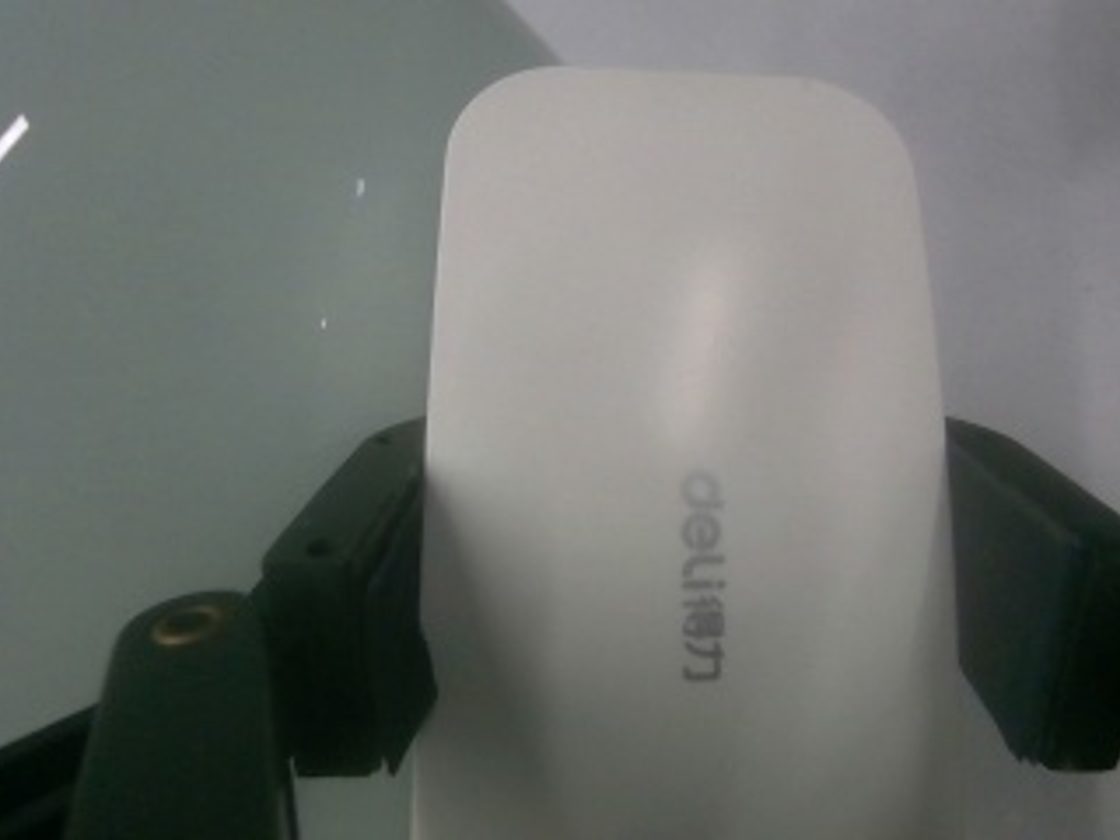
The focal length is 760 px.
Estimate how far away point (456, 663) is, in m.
0.076
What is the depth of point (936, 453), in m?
0.083
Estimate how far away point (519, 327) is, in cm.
8.3
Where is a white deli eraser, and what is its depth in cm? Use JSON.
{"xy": [684, 603], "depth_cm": 7.5}
